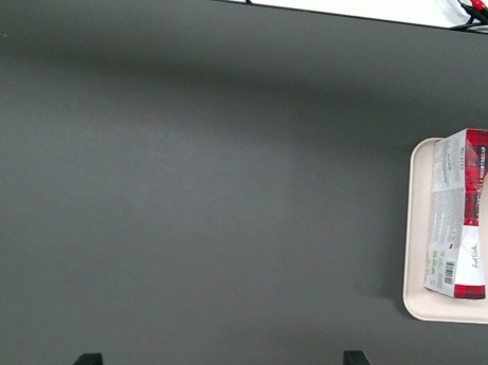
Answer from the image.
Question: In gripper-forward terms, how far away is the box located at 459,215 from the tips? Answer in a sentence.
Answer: Counting only the direction the gripper points, the box located at 459,215 is ahead of the jaw tips by 35.5 centimetres.

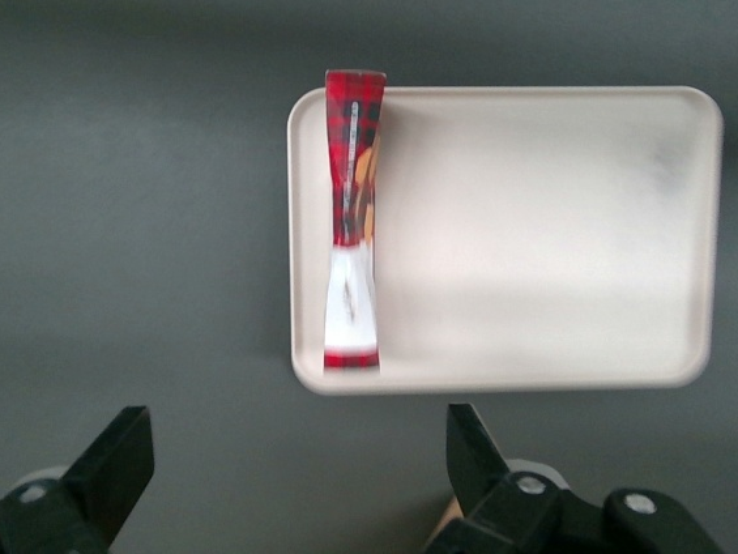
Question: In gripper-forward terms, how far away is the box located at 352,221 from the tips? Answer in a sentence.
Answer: Counting only the direction the gripper points, the box located at 352,221 is ahead of the jaw tips by 19.3 centimetres.

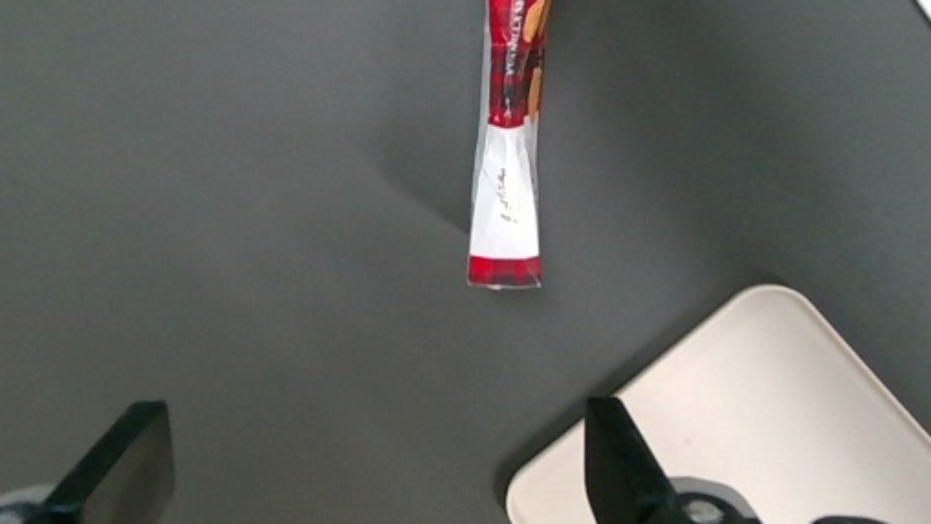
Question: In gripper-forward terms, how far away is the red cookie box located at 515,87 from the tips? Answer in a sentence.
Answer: Counting only the direction the gripper points, the red cookie box located at 515,87 is ahead of the jaw tips by 21.5 centimetres.

